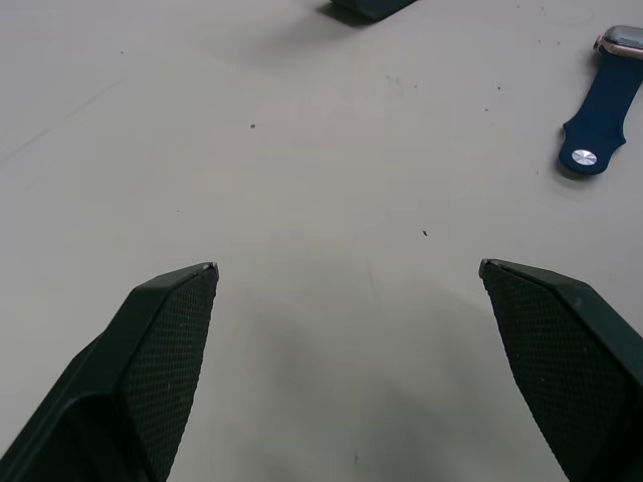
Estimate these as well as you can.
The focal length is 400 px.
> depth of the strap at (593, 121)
20.2 centimeters.
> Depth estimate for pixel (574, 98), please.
22.3 centimeters.
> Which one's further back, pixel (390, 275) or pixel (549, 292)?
Pixel (390, 275).
